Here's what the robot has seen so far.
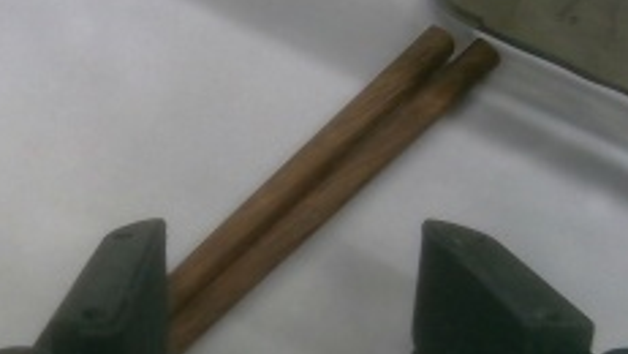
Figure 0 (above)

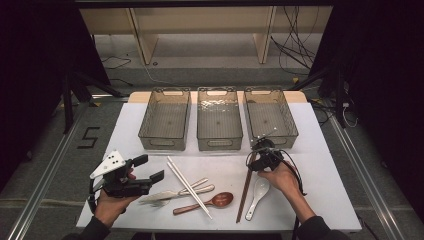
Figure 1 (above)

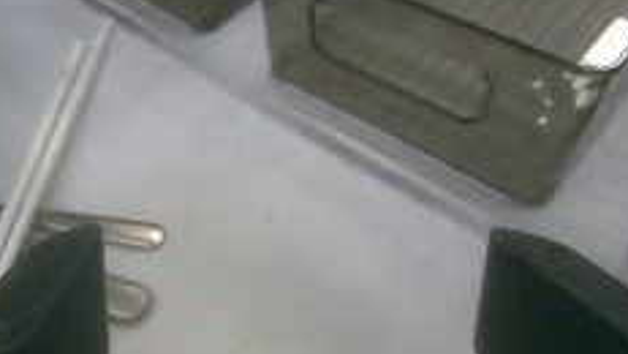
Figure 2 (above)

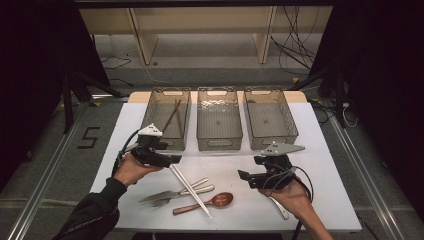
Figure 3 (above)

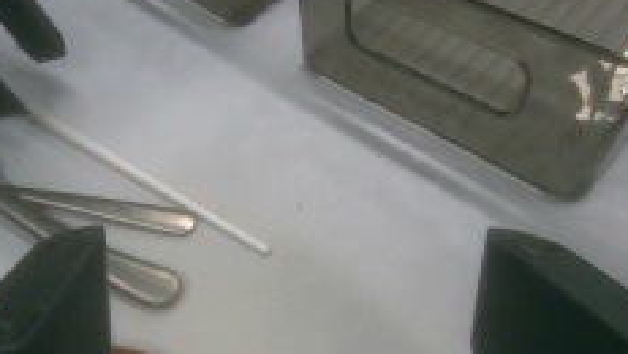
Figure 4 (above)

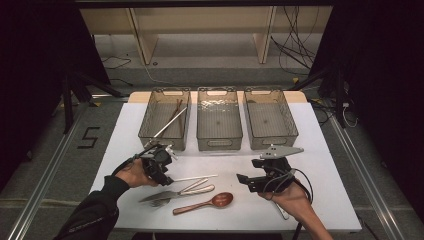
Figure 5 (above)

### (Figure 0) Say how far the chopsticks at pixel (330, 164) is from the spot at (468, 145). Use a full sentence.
A straight line from the chopsticks at pixel (330, 164) to the spot at (468, 145) would be 3.0 centimeters long.

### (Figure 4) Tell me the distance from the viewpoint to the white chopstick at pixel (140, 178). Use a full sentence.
The range from the camera to the white chopstick at pixel (140, 178) is 28.1 centimeters.

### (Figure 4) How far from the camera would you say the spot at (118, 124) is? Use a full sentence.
In camera coordinates, the spot at (118, 124) has a depth of 30.5 centimeters.

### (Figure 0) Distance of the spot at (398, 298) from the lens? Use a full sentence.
From the lens, the spot at (398, 298) is about 12.6 centimeters away.

